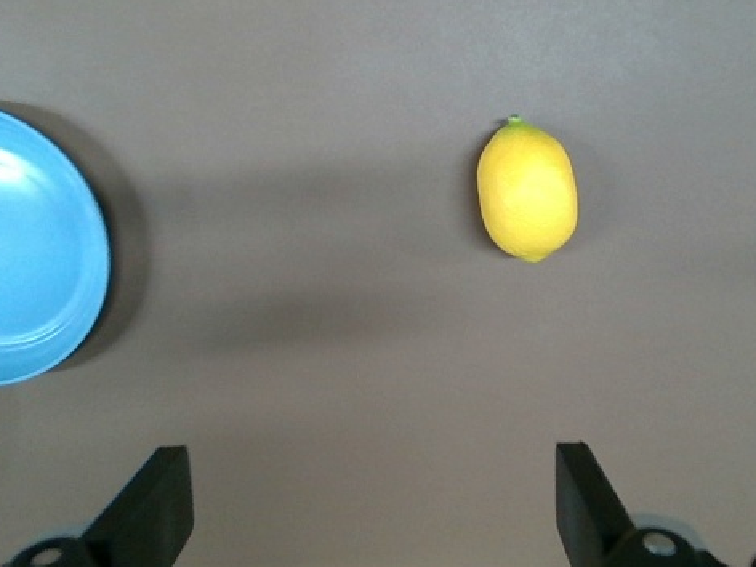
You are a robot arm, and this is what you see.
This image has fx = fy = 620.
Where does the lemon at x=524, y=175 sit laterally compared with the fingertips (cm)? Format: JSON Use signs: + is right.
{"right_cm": 7.8}
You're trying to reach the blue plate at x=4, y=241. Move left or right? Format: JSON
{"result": "left"}
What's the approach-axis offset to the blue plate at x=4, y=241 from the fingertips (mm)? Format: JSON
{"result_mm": 274}
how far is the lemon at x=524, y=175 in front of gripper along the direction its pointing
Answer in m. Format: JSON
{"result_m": 0.216}
